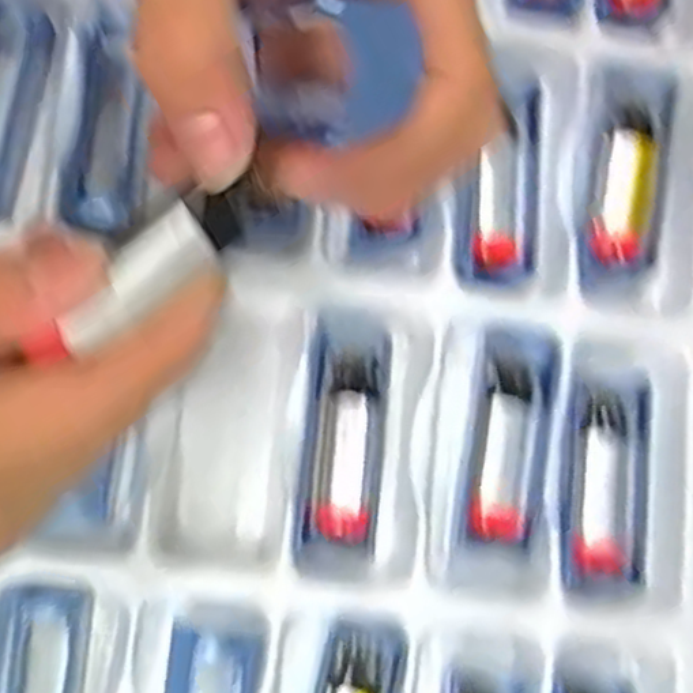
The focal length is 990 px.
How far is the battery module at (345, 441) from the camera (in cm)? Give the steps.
Opposite edges: (356, 356), (341, 549)
Physical size ≈ 7.0 cm
Size in pixels = √((356 − 341)² + (549 − 356)²) = 194 px
Depth = focal length × physical size / size in pixels = 990 × 7.0 / 194 = 35.7 cm
